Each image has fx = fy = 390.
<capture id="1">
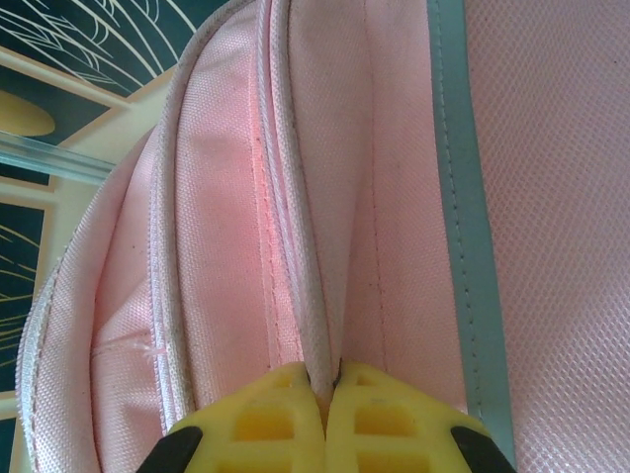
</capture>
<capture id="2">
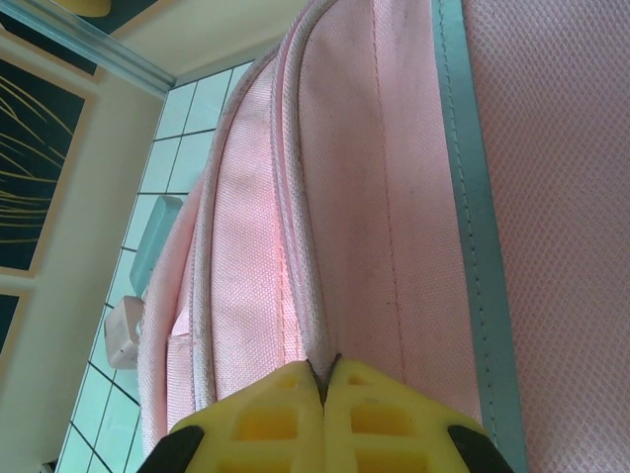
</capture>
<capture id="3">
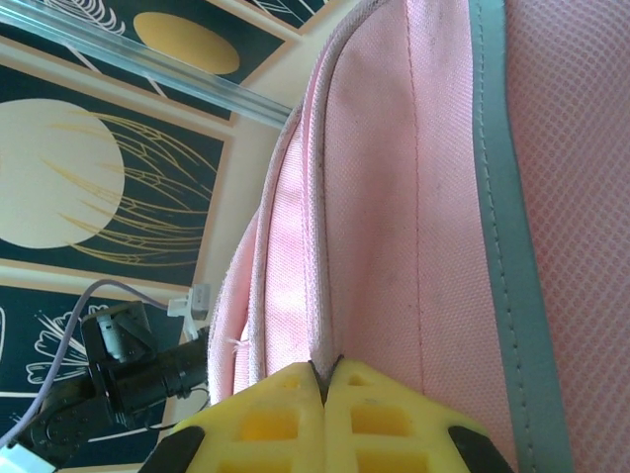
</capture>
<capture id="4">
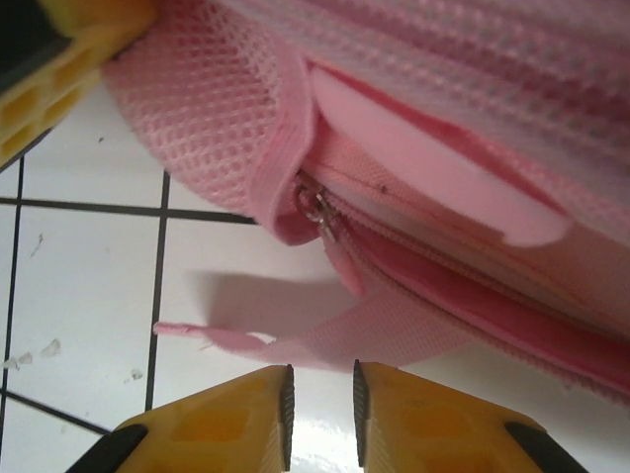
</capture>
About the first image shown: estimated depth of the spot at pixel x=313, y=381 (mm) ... 79
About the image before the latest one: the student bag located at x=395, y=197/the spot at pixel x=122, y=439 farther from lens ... spot at pixel x=122, y=439
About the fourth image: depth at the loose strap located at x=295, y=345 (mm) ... 136
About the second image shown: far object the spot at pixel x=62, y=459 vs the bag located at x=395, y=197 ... spot at pixel x=62, y=459
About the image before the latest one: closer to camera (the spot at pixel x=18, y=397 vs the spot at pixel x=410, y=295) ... spot at pixel x=410, y=295
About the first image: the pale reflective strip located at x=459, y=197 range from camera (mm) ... 92
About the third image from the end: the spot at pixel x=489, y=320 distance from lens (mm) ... 105
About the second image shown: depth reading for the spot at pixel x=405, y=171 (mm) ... 128
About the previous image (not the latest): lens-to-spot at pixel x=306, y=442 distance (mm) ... 65
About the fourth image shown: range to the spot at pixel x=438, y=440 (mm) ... 62
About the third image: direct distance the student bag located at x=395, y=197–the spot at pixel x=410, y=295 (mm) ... 32
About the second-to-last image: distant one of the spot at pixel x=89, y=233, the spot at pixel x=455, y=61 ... spot at pixel x=89, y=233
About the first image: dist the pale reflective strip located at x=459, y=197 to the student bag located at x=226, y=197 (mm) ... 61
